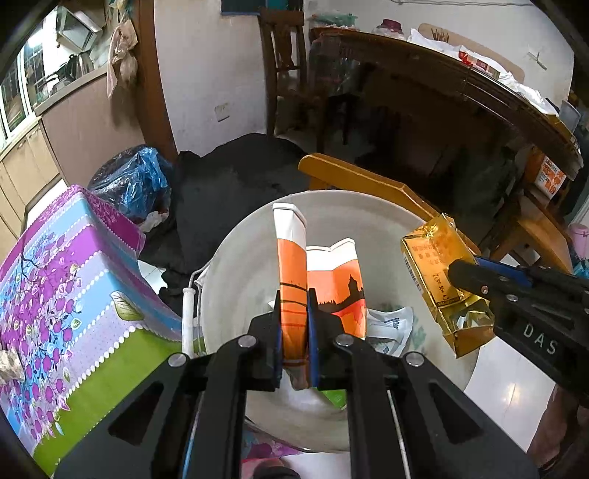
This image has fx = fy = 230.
how far the big white bucket at (235, 265) from point (436, 294)
(in centimetres)
=> 16.6 cm.
Which is farther away in this picture, the big white bucket at (235, 265) or point (358, 131)?
=> Point (358, 131).
So how far away from us is point (153, 261) in this picture (centimetres)?
=> 77.7 cm.
Is it point (436, 294) or point (389, 241) that's farther from the camera?
=> Point (389, 241).
Pick the nearer of point (433, 291) and point (375, 142).
=> Point (433, 291).
